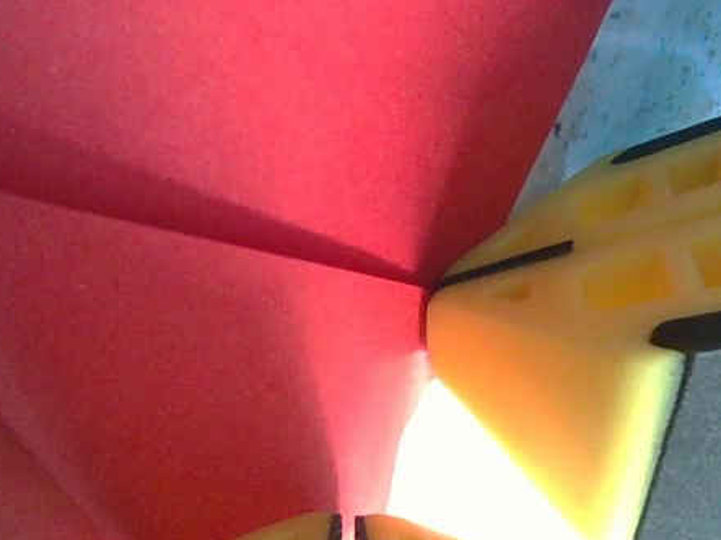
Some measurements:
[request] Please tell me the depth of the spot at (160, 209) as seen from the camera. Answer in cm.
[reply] About 6.4 centimetres.
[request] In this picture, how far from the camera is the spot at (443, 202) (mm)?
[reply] About 92 millimetres.
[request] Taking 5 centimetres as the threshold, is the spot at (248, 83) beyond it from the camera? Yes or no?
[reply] Yes.
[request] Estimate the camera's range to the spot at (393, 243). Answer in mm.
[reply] About 88 millimetres.
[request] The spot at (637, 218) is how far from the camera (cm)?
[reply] About 8.6 centimetres.
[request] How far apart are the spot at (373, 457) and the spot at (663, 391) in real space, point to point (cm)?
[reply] About 5.3 centimetres.
